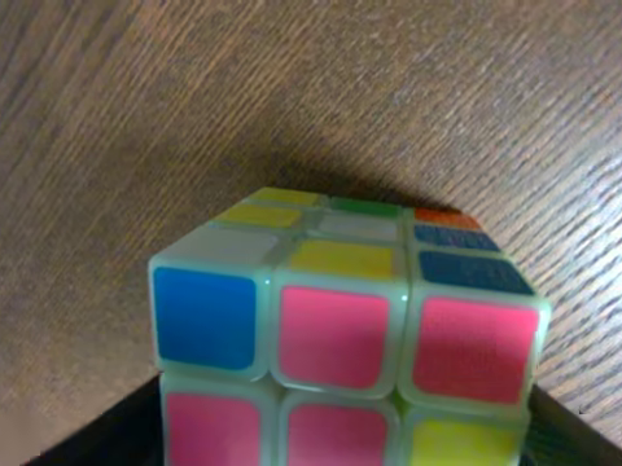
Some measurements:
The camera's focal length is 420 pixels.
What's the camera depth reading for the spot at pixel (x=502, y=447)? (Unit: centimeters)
6.4 cm
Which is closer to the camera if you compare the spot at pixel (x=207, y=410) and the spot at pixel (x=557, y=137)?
The spot at pixel (x=207, y=410)
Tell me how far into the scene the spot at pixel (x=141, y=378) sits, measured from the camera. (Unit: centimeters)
13.7 cm
